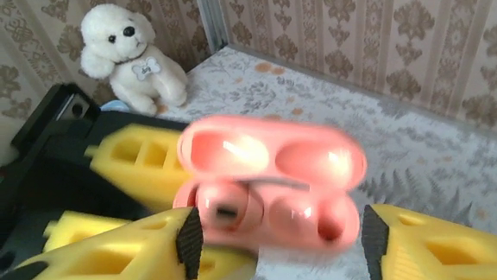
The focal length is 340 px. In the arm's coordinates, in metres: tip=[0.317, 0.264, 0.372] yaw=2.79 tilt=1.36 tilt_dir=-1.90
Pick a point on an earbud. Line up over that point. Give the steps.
Earbud: pixel (226, 204)
Going straight down, the gripper lands at: (290, 258)
Error right in the picture: about -0.018 m
Error up in the picture: about 0.011 m
Picture right, in the arm's axes = (cos(yaw), sin(yaw)) = (cos(2.79), sin(2.79)) = (-0.939, 0.344)
Picture up, in the arm's axes = (-sin(yaw), cos(yaw)) = (-0.344, -0.939)
Move = error right * picture right + error up * picture up = -0.018 * (-0.939, 0.344) + 0.011 * (-0.344, -0.939) = (0.013, -0.017) m
Goal = tip + move = (0.317, 0.264) + (0.013, -0.017) = (0.330, 0.247) m
Distance to move = sqrt(0.013^2 + (-0.017)^2) = 0.021 m
Lined up already (within 0.02 m)? 0.021 >= 0.02, so no
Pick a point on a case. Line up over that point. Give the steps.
Case: pixel (267, 179)
Going straight down, the gripper lands at: (290, 258)
Error right in the picture: about -0.005 m
Error up in the picture: about 0.019 m
Picture right, in the arm's axes = (cos(yaw), sin(yaw)) = (cos(2.79), sin(2.79)) = (-0.939, 0.344)
Picture up, in the arm's axes = (-sin(yaw), cos(yaw)) = (-0.344, -0.939)
Move = error right * picture right + error up * picture up = -0.005 * (-0.939, 0.344) + 0.019 * (-0.344, -0.939) = (-0.002, -0.020) m
Goal = tip + move = (0.317, 0.264) + (-0.002, -0.020) = (0.315, 0.244) m
Distance to move = sqrt((-0.002)^2 + (-0.020)^2) = 0.02010 m
Lined up already (within 0.02 m)? 0.02010 >= 0.02, so no
